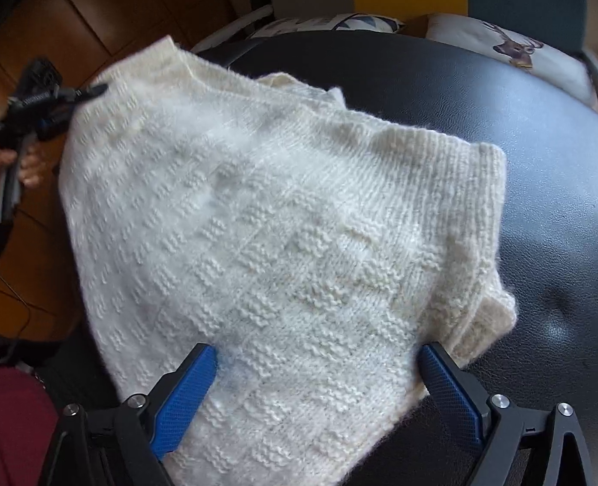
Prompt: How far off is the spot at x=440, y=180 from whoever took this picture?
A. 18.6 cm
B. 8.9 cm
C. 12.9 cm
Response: C. 12.9 cm

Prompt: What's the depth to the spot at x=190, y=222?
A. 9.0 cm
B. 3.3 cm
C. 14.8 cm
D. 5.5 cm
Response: C. 14.8 cm

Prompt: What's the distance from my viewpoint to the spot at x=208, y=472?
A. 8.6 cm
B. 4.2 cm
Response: A. 8.6 cm

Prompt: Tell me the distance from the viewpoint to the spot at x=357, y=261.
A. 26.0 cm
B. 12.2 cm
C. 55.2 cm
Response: B. 12.2 cm

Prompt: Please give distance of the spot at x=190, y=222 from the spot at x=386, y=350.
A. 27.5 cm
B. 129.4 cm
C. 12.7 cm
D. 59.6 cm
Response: C. 12.7 cm

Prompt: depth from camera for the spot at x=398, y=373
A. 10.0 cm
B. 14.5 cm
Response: A. 10.0 cm

